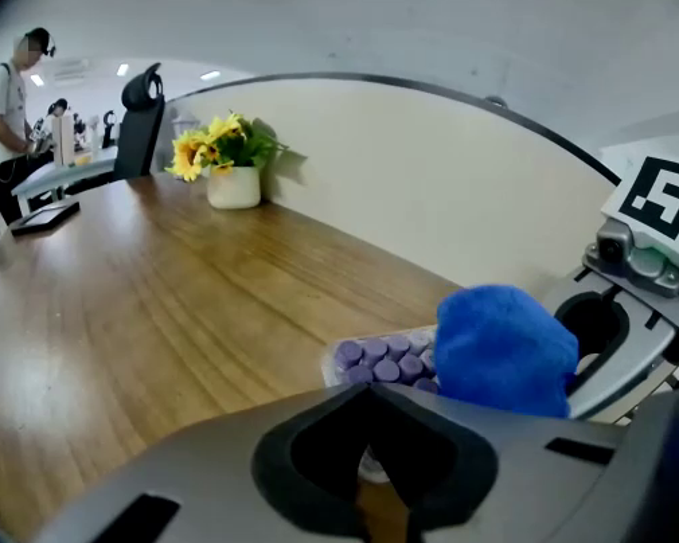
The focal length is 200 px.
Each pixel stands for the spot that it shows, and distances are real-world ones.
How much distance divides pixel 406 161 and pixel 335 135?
5.41 inches

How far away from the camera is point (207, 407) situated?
105 mm

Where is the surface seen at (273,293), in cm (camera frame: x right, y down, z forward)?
(-6.9, 2.3, 20.8)

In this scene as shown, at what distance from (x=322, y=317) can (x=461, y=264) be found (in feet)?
0.80

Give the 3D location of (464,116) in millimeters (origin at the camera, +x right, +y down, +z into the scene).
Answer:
(169, -226, 216)

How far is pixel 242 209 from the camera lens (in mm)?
384

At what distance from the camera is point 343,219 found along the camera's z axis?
1.236 ft

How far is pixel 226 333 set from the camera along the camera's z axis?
156mm

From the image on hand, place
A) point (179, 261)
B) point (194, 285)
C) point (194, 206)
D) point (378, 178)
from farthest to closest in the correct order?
point (194, 206), point (378, 178), point (179, 261), point (194, 285)

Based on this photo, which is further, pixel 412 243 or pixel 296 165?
pixel 296 165

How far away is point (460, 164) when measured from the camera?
0.806 ft

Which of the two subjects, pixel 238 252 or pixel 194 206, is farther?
pixel 194 206

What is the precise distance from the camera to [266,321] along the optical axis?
0.18 m

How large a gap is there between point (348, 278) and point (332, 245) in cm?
9.0

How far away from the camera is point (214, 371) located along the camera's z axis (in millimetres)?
127

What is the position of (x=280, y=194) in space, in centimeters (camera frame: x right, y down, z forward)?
(-13.2, -17.0, 43.3)

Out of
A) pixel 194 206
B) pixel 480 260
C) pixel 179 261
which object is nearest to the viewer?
pixel 179 261

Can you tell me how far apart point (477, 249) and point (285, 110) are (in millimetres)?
445

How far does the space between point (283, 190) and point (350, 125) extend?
19.6 cm

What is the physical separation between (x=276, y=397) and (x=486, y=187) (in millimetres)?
348

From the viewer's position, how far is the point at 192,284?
0.637ft

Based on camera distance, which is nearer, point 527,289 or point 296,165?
point 527,289

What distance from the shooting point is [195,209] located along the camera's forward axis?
352 mm
